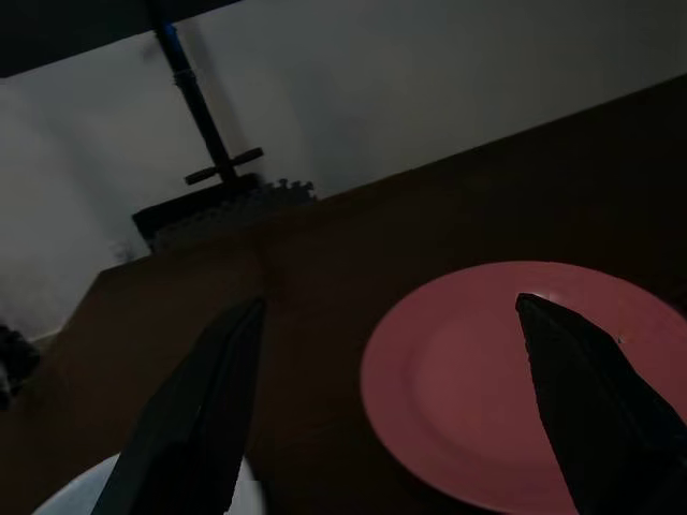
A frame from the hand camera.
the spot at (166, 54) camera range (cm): 108.9
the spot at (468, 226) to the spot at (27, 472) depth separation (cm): 12.0
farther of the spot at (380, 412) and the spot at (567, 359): spot at (380, 412)
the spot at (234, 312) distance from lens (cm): 9.5
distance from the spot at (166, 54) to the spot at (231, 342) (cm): 120.4
